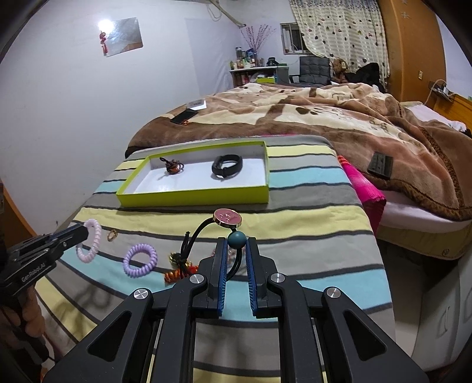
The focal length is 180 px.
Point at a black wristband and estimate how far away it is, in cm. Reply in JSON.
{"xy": [223, 172], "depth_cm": 31.8}
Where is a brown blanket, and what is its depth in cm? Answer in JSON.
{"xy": [362, 121], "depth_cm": 62.9}
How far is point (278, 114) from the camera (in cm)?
77.9
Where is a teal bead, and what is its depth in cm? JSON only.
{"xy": [236, 239], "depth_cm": 11.7}
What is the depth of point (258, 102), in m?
0.944
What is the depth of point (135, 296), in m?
0.058
